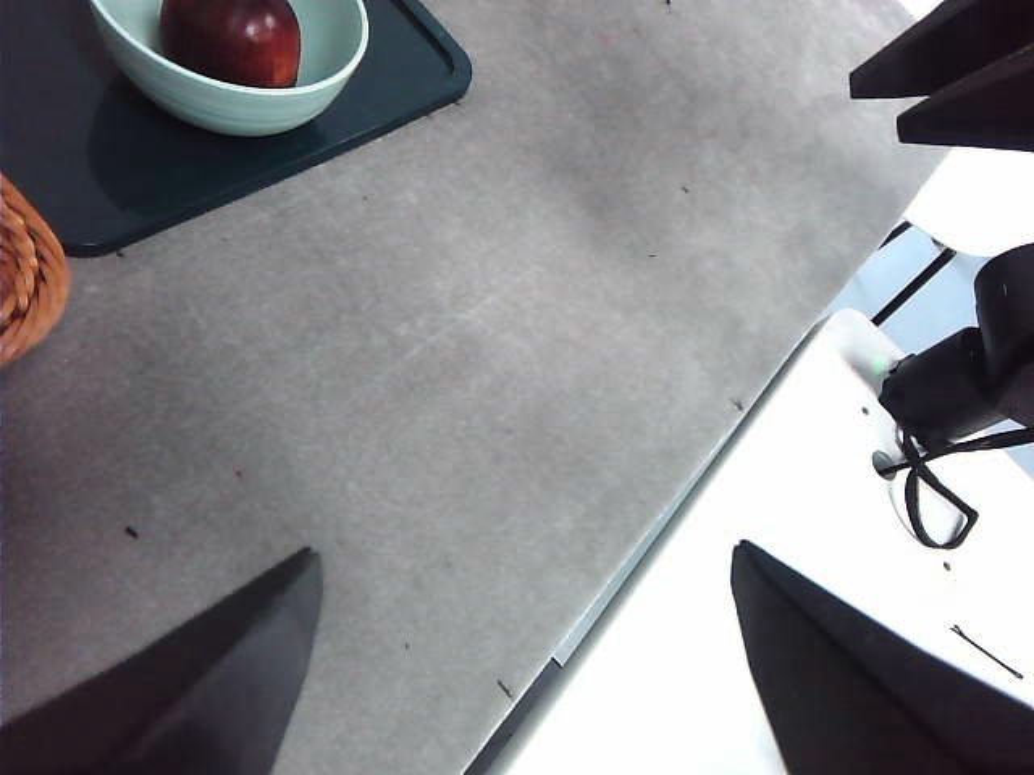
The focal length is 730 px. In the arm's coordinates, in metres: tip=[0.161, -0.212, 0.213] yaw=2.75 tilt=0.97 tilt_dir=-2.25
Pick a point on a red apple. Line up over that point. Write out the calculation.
Red apple: at (238, 41)
Going straight down, the gripper lands at: (336, 719)
Offset right in the image ≈ -0.090 m
Offset up in the image ≈ 0.260 m
Image right, in the arm's axes = (cos(yaw), sin(yaw)) = (cos(2.75), sin(2.75)) = (-0.924, 0.382)
Image up, in the arm's axes = (-sin(yaw), cos(yaw)) = (-0.382, -0.924)
Move = offset right × image right + offset up × image up = -0.090 × (-0.924, 0.382) + 0.260 × (-0.382, -0.924) = (-0.016, -0.275) m
Target = tip + move = (0.161, -0.212) + (-0.016, -0.275) = (0.145, -0.487) m
Length of the move = √((-0.016)² + (-0.275)²) = 0.275 m
Lined up before the move (within 0.02 m)? 0.275 ≥ 0.02, so no
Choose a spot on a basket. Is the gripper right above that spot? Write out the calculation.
Basket: at (34, 265)
Going straight down, the gripper lands at: (336, 719)
Offset right in the image ≈ -0.125 m
Offset up in the image ≈ 0.120 m
Image right, in the arm's axes = (cos(yaw), sin(yaw)) = (cos(2.75), sin(2.75)) = (-0.924, 0.382)
Image up, in the arm's axes = (-sin(yaw), cos(yaw)) = (-0.382, -0.924)
Move = offset right × image right + offset up × image up = -0.125 × (-0.924, 0.382) + 0.120 × (-0.382, -0.924) = (0.070, -0.159) m
Target = tip + move = (0.161, -0.212) + (0.070, -0.159) = (0.231, -0.371) m
Length of the move = √(0.070² + (-0.159)²) = 0.174 m
Lined up (within 0.02 m)? 0.174 ≥ 0.02, so no
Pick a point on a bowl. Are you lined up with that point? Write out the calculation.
Bowl: at (335, 25)
Going straight down, the gripper lands at: (336, 719)
Offset right in the image ≈ -0.053 m
Offset up in the image ≈ 0.307 m
Image right, in the arm's axes = (cos(yaw), sin(yaw)) = (cos(2.75), sin(2.75)) = (-0.924, 0.382)
Image up, in the arm's axes = (-sin(yaw), cos(yaw)) = (-0.382, -0.924)
Move = offset right × image right + offset up × image up = -0.053 × (-0.924, 0.382) + 0.307 × (-0.382, -0.924) = (-0.068, -0.304) m
Target = tip + move = (0.161, -0.212) + (-0.068, -0.304) = (0.093, -0.516) m
Length of the move = √((-0.068)² + (-0.304)²) = 0.312 m
Lined up (within 0.02 m)? 0.312 ≥ 0.02, so no
